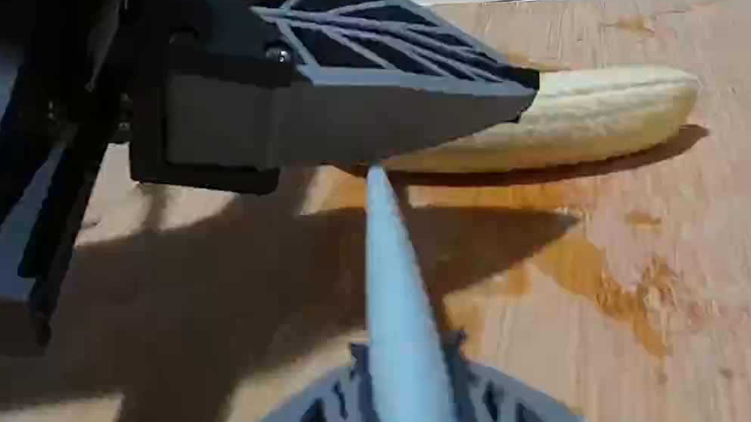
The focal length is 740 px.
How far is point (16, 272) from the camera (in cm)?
10.7
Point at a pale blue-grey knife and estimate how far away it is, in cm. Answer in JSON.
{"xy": [394, 311], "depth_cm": 11.7}
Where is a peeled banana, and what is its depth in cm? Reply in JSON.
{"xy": [601, 113], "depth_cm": 21.3}
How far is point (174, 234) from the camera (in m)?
0.226
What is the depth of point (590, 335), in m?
0.159
